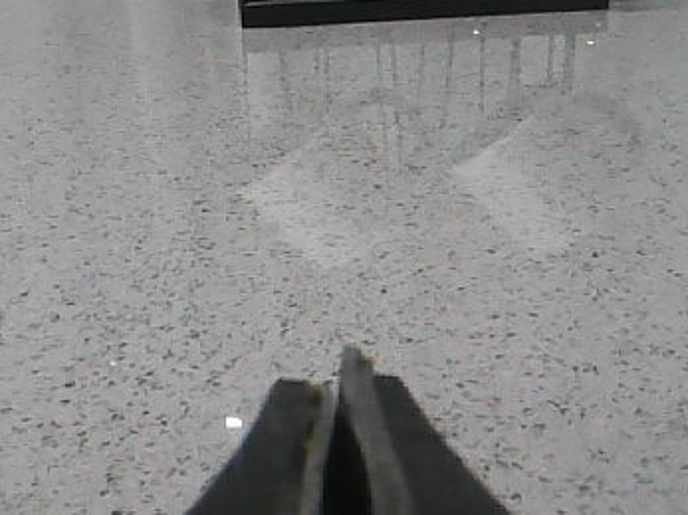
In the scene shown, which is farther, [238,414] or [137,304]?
[137,304]

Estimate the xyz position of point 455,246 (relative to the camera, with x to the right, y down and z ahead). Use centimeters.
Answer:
(3.6, -0.4, 32.1)

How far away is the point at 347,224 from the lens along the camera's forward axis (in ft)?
1.109

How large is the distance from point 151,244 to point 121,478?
11.8 centimetres

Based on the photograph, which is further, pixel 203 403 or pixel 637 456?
pixel 203 403

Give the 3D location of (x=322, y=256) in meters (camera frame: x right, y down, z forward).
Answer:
(-0.007, 0.000, 0.318)

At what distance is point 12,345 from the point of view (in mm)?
274

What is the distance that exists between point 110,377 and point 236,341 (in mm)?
36

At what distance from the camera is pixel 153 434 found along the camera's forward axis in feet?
0.782

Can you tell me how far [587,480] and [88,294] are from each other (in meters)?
0.158

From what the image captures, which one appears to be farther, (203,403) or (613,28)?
(613,28)

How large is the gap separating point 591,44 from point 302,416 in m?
0.463

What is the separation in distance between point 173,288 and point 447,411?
10.2 cm

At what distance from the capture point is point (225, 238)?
0.331 m

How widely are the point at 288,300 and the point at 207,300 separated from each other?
25 millimetres

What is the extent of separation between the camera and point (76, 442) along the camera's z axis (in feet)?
0.774

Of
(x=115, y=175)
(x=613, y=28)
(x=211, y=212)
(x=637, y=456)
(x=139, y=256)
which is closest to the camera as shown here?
(x=637, y=456)

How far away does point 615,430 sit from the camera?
236mm

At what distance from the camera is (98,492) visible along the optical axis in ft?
0.724

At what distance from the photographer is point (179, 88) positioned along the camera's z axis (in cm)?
47.5

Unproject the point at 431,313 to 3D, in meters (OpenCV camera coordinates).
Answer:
(0.025, 0.016, 0.284)

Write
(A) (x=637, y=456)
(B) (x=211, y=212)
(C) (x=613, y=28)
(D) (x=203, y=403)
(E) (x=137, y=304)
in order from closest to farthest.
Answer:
(A) (x=637, y=456) → (D) (x=203, y=403) → (E) (x=137, y=304) → (B) (x=211, y=212) → (C) (x=613, y=28)

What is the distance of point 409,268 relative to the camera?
31.0cm
